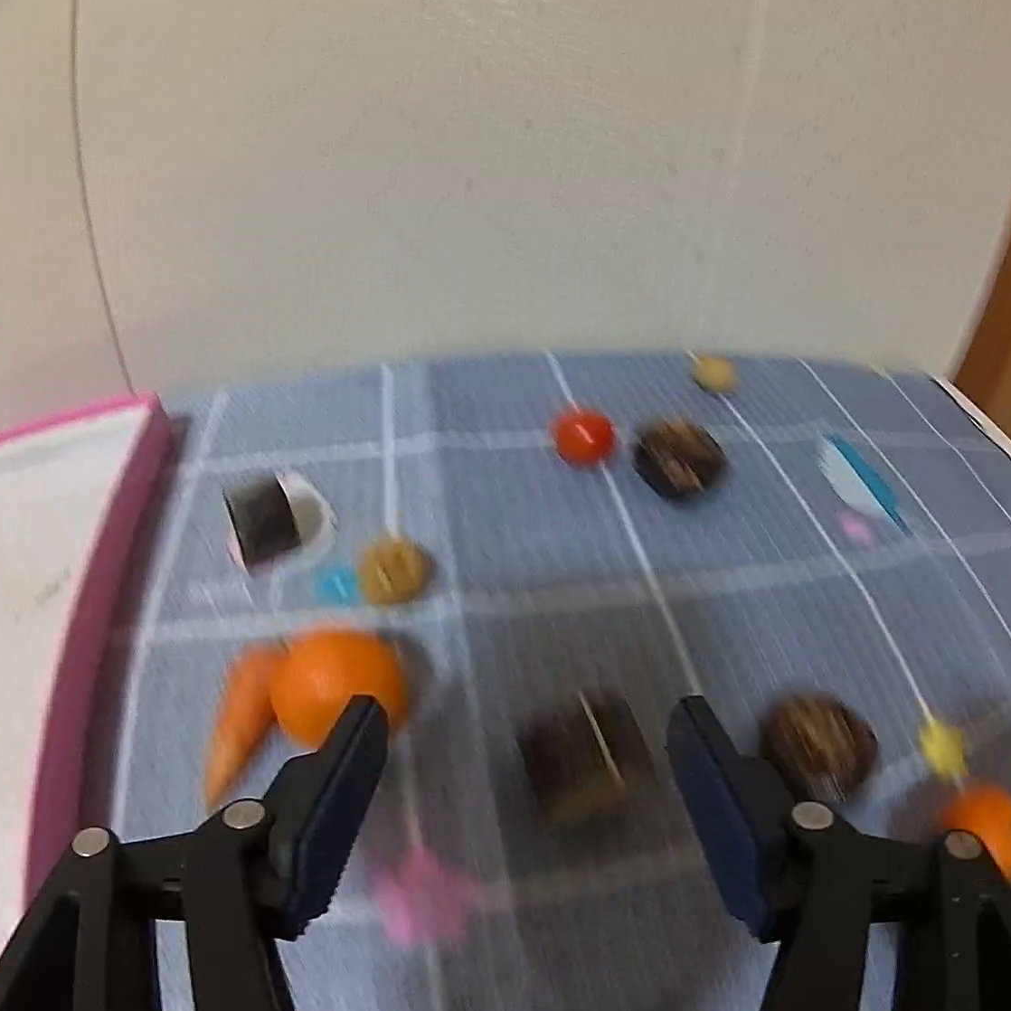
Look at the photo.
If the cherry tomato near 581,431 and the carrot were towed in a line straight toward the camera, would the cherry tomato near 581,431 be in front? -> no
If someone named the wrong side of the carrot for the cherry tomato near 581,431 from the camera's view, which side would a correction say: right or left? -> right
Which way would a fan aimed from the carrot at the cherry tomato near 581,431 push the air, right or left as seen by the camera? -> right
To drag a selection box from the center of the carrot to the center of the cherry tomato near 581,431 in top-origin pixel coordinates, would the y displacement be positive or negative? -> negative
If the camera's far clipping plane were pulled steadily inward, which of the carrot or the cherry tomato near 581,431 would get clipped first? -> the cherry tomato
